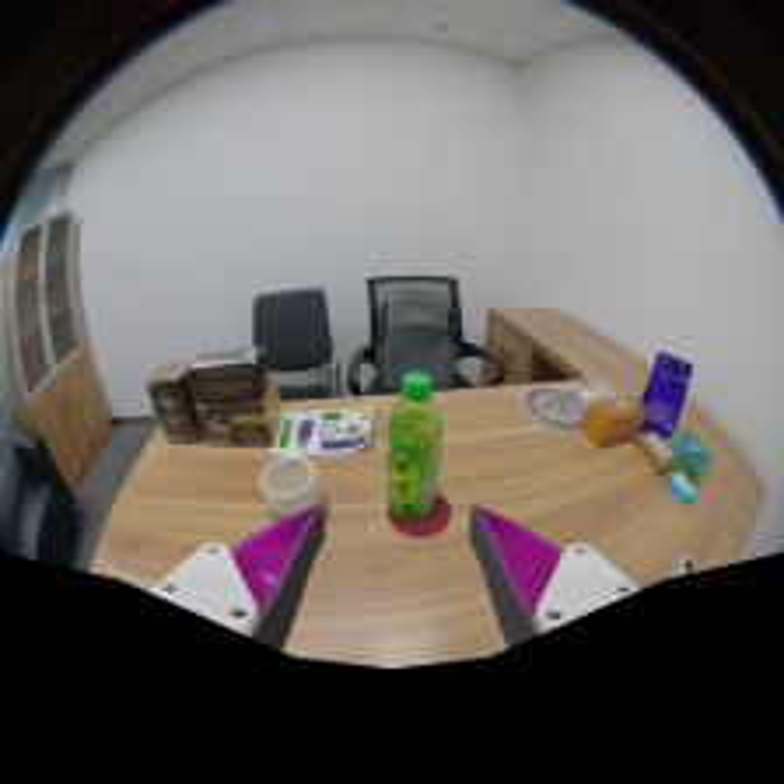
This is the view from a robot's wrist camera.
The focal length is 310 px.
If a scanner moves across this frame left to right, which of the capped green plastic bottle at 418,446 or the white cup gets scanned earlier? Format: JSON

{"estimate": "the white cup"}

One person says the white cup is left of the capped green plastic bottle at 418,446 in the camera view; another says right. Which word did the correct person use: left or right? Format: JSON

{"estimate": "left"}

